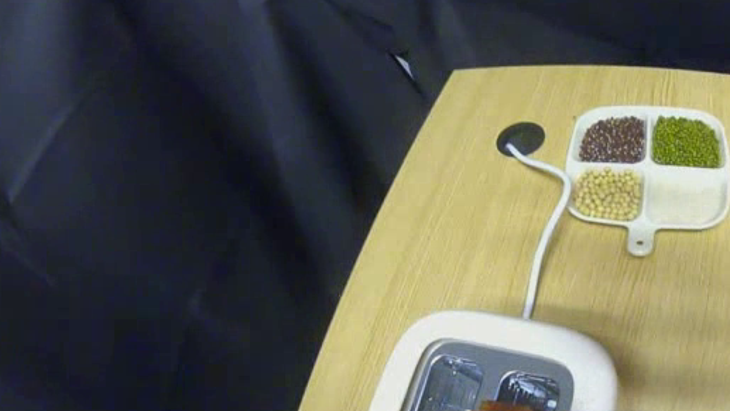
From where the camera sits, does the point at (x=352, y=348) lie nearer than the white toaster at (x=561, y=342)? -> No
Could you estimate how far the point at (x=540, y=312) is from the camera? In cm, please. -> ~36.7 centimeters
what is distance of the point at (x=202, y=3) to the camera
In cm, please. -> ~67.8 centimeters
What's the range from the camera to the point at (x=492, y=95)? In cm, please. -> ~58.7 centimeters
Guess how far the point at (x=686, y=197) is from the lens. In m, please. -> ~0.340 meters
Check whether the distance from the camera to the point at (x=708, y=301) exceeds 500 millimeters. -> No
